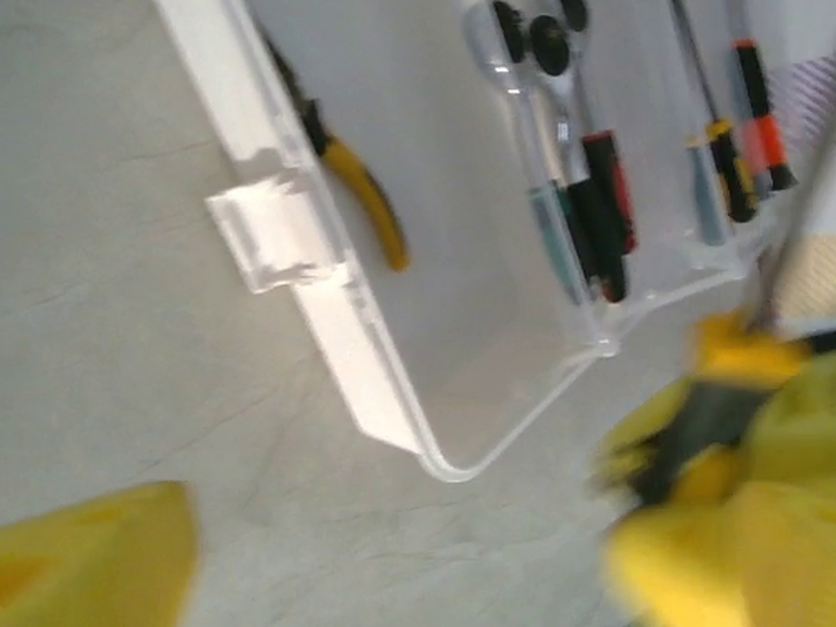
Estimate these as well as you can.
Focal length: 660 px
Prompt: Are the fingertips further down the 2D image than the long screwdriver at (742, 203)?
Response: Yes.

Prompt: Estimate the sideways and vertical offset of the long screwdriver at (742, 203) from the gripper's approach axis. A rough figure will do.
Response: Move the gripper 6 in to the right and 2 in down.

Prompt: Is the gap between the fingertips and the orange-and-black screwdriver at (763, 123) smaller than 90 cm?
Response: yes

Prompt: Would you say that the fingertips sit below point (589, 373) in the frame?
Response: Yes.

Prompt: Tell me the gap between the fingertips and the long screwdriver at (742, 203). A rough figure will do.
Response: That's about 13 in.

